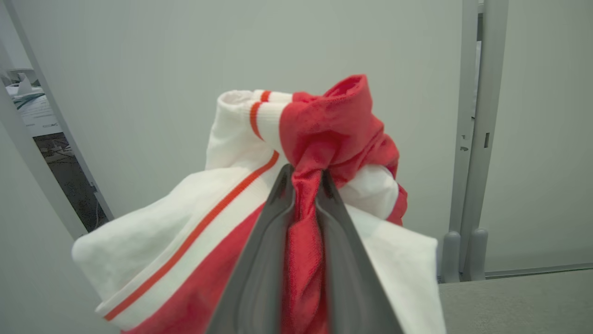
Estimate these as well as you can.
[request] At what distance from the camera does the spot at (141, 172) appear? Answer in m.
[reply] 0.637
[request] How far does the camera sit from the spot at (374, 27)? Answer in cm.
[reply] 44.0
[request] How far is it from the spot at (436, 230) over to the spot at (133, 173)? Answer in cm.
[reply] 84.8
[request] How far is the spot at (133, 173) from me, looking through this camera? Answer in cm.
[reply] 64.2
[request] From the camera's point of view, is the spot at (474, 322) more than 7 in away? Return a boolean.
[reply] true
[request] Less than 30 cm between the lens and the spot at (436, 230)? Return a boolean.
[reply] false
